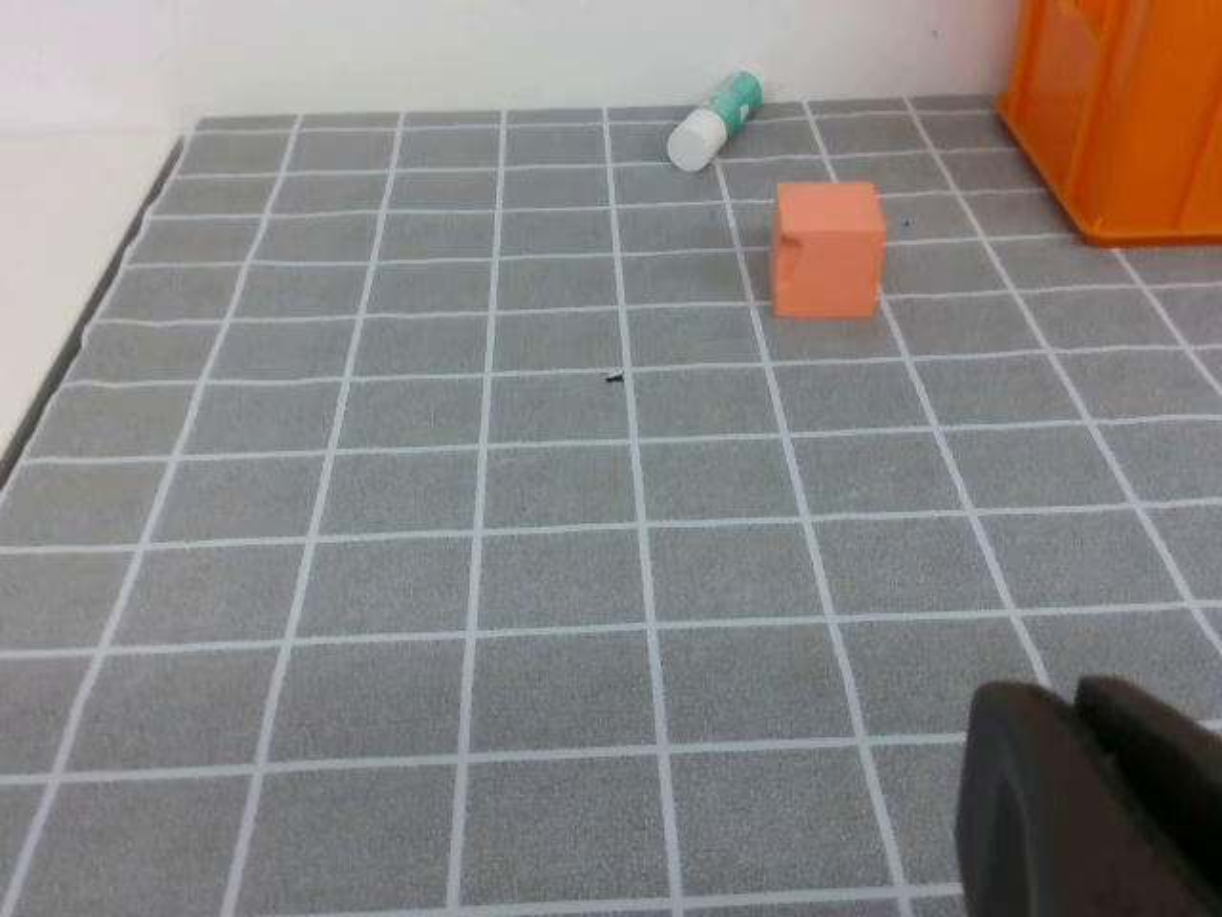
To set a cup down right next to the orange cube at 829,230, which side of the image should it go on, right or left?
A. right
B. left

A. right

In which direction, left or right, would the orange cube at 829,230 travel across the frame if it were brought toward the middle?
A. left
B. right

A. left

